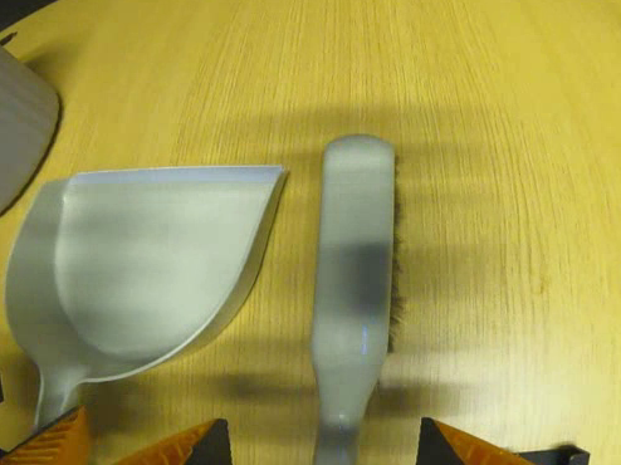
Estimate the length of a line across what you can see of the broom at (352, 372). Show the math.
Actual span ≈ 3.1 cm
Endpoints: (314, 370), (379, 375)
Span in pixels = √((379 - 314)² + (375 - 370)²) = 65 px
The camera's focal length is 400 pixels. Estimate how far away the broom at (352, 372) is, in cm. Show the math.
Distance = focal length × actual span / span in pixels = 400 × 3.1 / 65 = 19.1 cm
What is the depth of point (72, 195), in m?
0.277
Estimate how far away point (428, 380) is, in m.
0.222
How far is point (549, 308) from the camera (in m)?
0.217
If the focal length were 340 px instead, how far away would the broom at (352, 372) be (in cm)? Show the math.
Distance = focal length × actual span / span in pixels = 340 × 3.1 / 65 = 16.2 cm
